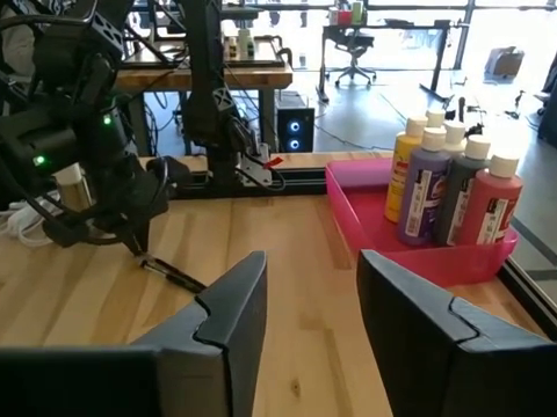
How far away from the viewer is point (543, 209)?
220.3 cm

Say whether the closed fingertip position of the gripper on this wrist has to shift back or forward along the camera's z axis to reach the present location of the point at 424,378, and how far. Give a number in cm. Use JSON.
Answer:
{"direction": "back", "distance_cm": 4.0}

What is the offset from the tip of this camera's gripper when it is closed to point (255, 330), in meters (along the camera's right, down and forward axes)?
(-0.017, 0.010, -0.023)

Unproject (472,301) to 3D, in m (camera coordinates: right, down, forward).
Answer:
(0.230, 0.110, 0.441)

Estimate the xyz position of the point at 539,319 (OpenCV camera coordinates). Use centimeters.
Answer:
(28.9, 12.3, 41.1)

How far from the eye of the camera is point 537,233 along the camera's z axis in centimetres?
199.3

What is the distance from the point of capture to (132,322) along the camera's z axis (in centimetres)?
42.1

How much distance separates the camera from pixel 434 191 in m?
0.486

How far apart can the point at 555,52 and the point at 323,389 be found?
14.613 feet

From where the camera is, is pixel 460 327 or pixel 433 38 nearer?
pixel 460 327

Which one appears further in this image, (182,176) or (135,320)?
(182,176)

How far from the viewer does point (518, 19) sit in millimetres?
3856

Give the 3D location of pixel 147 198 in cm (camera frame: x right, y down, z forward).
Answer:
(-14.9, -1.1, 43.3)

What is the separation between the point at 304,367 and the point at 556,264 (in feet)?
6.302

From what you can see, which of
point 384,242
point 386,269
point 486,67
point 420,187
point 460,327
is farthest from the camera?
point 486,67

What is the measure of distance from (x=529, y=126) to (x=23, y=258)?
4064mm

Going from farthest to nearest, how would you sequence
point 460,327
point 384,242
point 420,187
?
1. point 384,242
2. point 420,187
3. point 460,327

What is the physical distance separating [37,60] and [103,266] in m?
0.260

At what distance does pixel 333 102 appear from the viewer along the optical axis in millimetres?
4019

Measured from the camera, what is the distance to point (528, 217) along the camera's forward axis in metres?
2.131

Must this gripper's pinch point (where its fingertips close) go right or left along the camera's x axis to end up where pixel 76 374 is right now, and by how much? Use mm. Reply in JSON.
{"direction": "left", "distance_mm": 31}

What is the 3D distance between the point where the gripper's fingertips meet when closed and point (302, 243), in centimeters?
44.0

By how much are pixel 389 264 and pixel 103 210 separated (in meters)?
0.419

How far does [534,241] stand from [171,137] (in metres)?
2.663

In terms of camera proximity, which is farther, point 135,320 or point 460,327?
point 135,320

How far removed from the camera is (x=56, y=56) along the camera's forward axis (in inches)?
14.36

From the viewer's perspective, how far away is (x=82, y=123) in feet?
1.296
